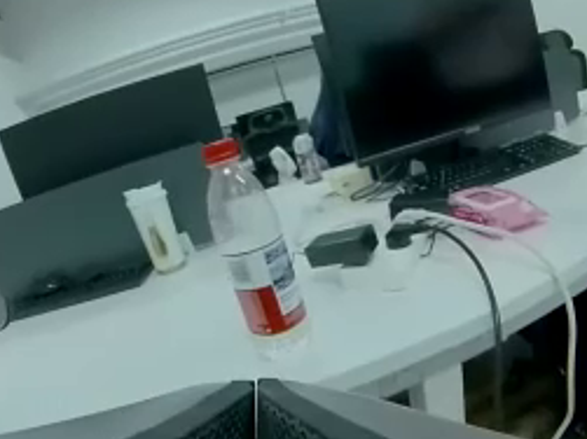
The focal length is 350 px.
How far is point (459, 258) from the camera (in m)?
0.438
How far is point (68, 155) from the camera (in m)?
0.889
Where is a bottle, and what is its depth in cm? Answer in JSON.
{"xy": [256, 241], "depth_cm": 31.7}
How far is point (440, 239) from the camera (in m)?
0.505
